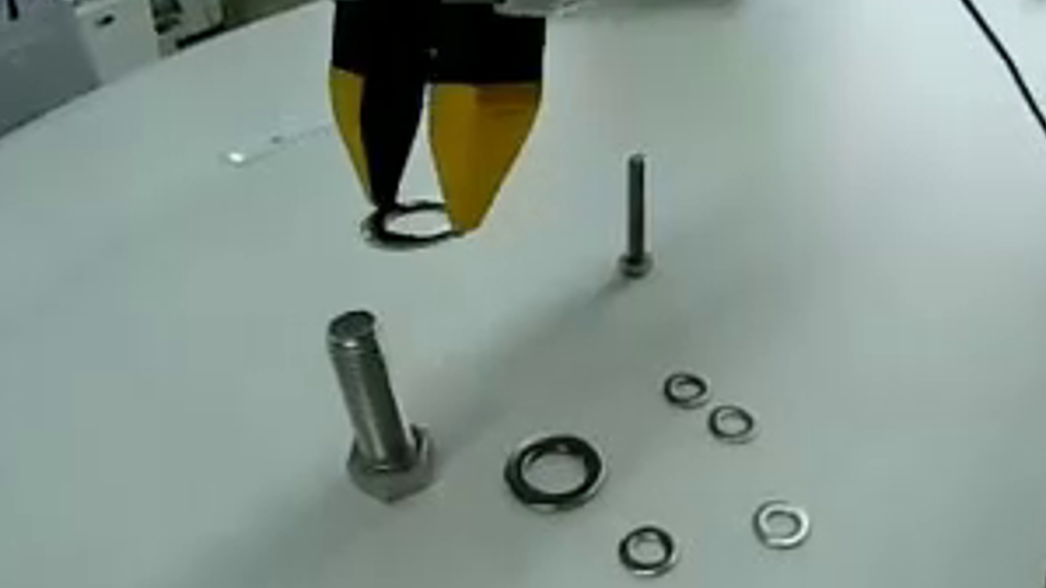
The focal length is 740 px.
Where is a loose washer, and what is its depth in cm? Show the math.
Location: (550, 470)
Edges: (505, 472), (603, 472)
Apparent size = 603 - 505 = 98 px
Physical size: about 3.6 cm
Distance from the camera = focal length * physical size / apparent size = 740 * 3.6 / 98 = 27.2 cm
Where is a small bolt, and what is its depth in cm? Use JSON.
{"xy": [631, 215], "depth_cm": 35.7}
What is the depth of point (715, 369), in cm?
31.5
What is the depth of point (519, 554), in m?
0.242
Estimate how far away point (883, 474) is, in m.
0.267
